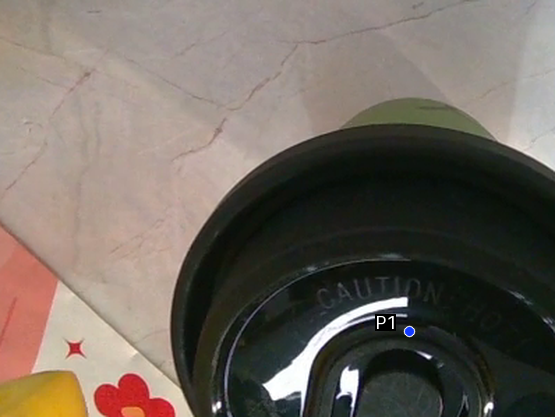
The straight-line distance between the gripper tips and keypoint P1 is 1.9 centimetres.
